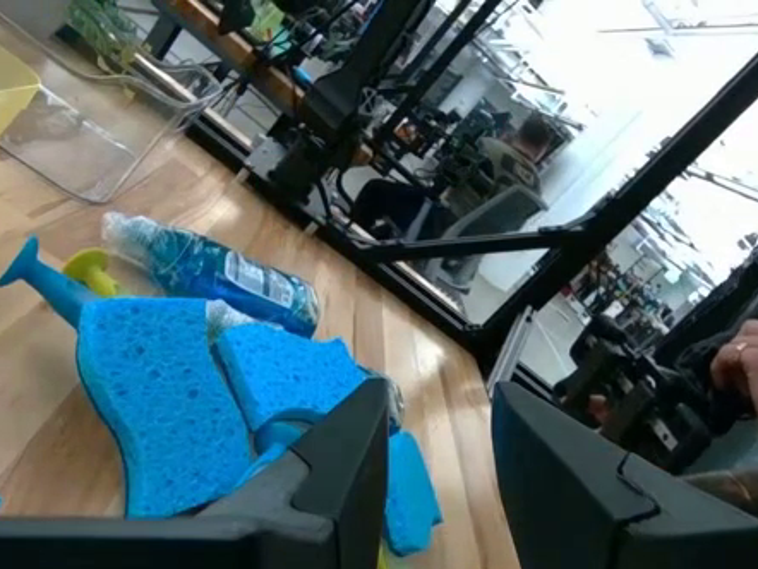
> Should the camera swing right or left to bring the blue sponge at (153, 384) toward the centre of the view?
left
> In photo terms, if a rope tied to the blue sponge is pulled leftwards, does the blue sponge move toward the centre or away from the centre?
away from the centre
